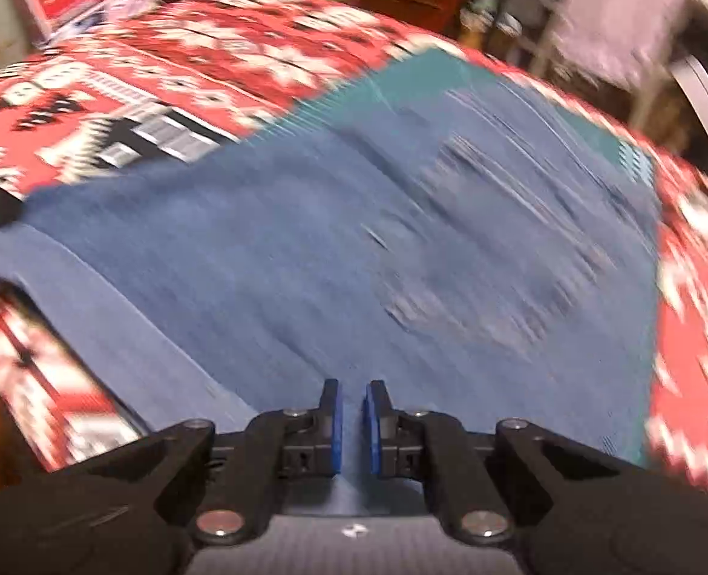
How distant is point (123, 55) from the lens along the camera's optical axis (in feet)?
1.21

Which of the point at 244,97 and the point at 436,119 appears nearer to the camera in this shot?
the point at 436,119

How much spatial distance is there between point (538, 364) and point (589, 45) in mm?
1102

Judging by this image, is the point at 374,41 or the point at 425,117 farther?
the point at 374,41

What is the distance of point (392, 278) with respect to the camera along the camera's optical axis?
0.690 ft

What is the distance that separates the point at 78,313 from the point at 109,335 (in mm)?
18

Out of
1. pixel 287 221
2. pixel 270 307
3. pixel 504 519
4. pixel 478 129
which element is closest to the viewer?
pixel 504 519

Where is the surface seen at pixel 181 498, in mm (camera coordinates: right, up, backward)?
(-29, -35, -65)

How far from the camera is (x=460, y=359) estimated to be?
18.6 cm

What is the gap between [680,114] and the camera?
1183 millimetres

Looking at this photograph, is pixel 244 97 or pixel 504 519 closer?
pixel 504 519

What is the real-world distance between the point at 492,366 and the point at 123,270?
6.75 inches

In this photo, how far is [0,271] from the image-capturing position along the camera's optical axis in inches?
6.40

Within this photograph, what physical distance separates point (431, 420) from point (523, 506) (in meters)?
0.03

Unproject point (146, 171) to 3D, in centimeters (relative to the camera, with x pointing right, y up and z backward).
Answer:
(-11.7, 6.5, -22.8)

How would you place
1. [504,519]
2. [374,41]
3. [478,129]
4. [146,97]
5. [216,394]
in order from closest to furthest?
[504,519] < [216,394] < [478,129] < [146,97] < [374,41]

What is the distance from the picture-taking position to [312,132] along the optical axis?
270 mm

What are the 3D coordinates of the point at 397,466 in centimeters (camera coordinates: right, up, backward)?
(0.9, -3.9, -9.2)

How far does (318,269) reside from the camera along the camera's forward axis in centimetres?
20.8

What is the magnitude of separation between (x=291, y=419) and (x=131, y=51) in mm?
444

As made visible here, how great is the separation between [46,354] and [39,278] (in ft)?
0.12

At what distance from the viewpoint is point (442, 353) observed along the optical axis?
0.19 metres

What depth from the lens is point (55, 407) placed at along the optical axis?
15.4 cm
